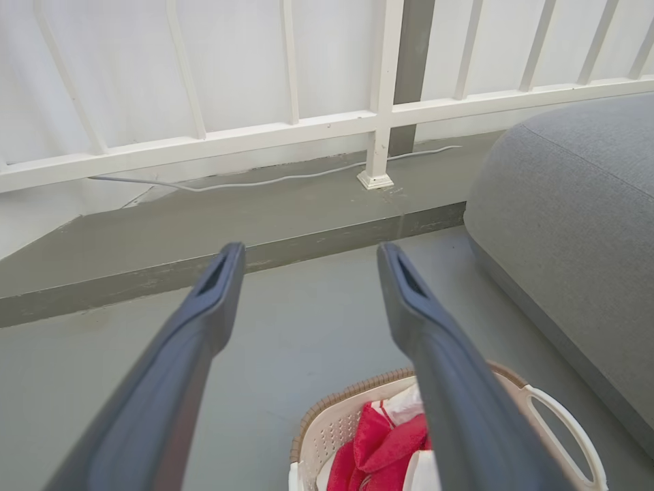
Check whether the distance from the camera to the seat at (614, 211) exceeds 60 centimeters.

no

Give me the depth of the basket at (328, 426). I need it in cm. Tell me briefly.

Relative to the camera, the basket at (328, 426) sits at a depth of 39.5 centimeters.

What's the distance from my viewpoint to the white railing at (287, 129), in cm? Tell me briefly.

The camera is separated from the white railing at (287, 129) by 67.3 centimeters.

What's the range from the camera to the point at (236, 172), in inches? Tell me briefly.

The z-distance from the camera to the point at (236, 172) is 36.8 inches.

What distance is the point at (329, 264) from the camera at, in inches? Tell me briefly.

Relative to the camera, the point at (329, 264) sits at a depth of 29.0 inches.

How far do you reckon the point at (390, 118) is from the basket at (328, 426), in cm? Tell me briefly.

Going straight from the point at (390, 118) to the basket at (328, 426) covers 61.8 centimeters.

